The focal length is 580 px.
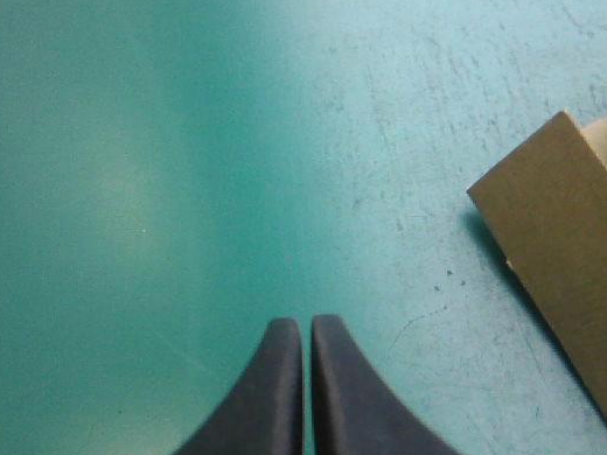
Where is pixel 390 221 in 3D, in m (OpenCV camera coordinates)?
(0.059, -0.004, 0.395)

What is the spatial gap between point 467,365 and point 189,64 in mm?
309

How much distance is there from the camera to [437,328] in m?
0.367

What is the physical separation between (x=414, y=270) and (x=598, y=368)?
11.6 centimetres

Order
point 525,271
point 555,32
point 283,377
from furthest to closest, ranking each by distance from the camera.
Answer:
1. point 555,32
2. point 525,271
3. point 283,377

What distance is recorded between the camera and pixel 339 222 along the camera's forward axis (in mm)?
400

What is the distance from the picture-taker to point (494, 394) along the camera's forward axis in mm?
350

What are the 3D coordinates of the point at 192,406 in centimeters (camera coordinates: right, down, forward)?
(-7.1, 11.4, 37.4)

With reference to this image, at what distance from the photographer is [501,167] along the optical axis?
1.065ft

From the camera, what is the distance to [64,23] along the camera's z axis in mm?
500

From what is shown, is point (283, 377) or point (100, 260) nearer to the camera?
point (283, 377)

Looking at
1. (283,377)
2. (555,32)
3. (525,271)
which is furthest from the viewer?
(555,32)

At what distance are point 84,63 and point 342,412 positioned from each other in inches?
18.56

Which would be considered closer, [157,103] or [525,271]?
[525,271]

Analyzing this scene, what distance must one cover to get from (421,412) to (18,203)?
331mm

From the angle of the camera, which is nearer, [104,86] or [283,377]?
[283,377]

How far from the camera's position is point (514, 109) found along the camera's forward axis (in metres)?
0.408

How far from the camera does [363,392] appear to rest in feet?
0.284

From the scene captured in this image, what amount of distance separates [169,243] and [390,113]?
18.6cm

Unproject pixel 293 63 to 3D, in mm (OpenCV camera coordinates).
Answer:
(-8, -129, 450)

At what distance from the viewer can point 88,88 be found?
0.472 metres

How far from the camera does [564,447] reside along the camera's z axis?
33.6cm

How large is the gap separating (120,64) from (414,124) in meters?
0.247
